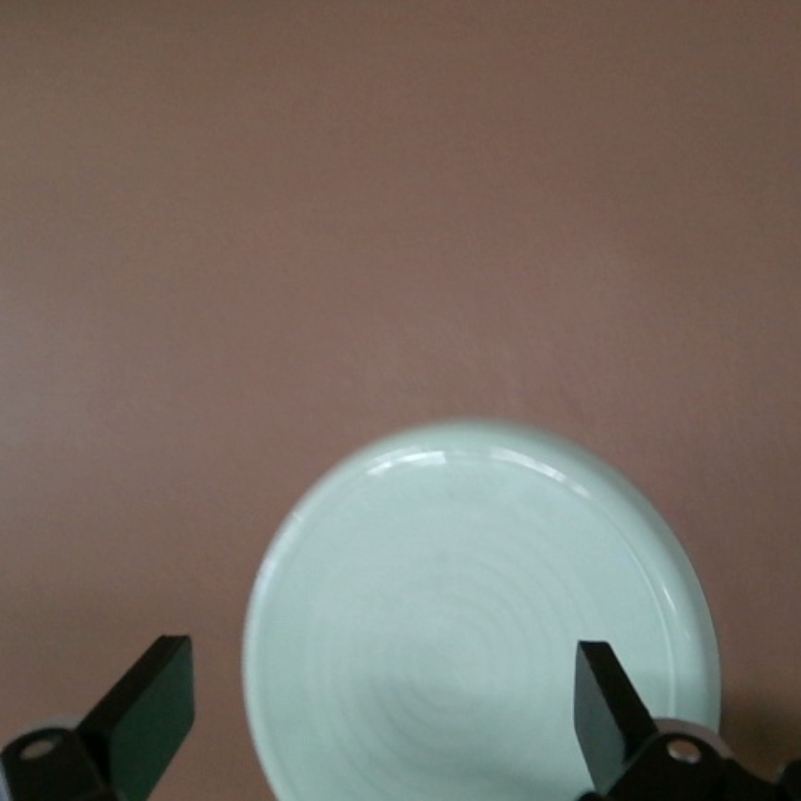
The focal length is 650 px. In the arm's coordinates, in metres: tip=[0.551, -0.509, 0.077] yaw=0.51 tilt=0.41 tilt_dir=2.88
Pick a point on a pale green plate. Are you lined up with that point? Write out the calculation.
Pale green plate: pixel (481, 618)
Spot straight below the gripper: (460, 615)
Offset right in the image ≈ 0.008 m
Offset up in the image ≈ -0.001 m
Image right, in the arm's axes = (cos(yaw), sin(yaw)) = (cos(0.51), sin(0.51)) = (0.873, 0.488)
Image up, in the arm's axes = (-sin(yaw), cos(yaw)) = (-0.488, 0.873)
Move = offset right × image right + offset up × image up = 0.008 × (0.873, 0.488) + (-0.001) × (-0.488, 0.873) = (0.007, 0.003) m
Goal = tip + move = (0.551, -0.509) + (0.007, 0.003) = (0.558, -0.506) m
Length of the move = √(0.007² + 0.003²) = 0.008 m
Lined up (within 0.02 m)? 0.008 < 0.02, so yes
